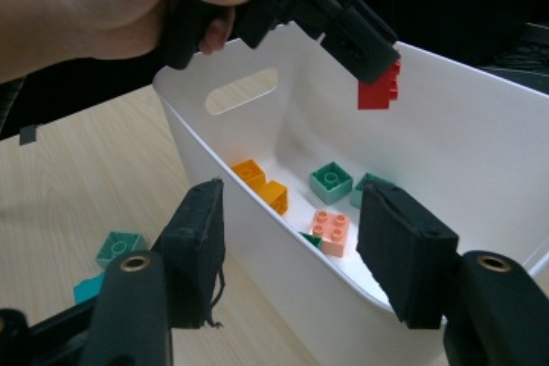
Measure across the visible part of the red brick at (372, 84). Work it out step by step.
Physical size ≈ 2.2 cm
Opposite edges: (359, 84), (397, 84)
Size in the image = 397 − 359 = 38 px
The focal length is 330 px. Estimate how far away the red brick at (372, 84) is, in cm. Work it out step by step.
Distance from the camera = focal length × physical size / size in the image = 330 × 2.2 / 38 = 19.1 cm
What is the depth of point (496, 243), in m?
0.250
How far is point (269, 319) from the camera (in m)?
0.262
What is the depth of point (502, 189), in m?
0.236
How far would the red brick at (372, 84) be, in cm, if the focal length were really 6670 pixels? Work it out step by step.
Distance from the camera = focal length × physical size / size in the image = 6670 × 2.2 / 38 = 386.2 cm
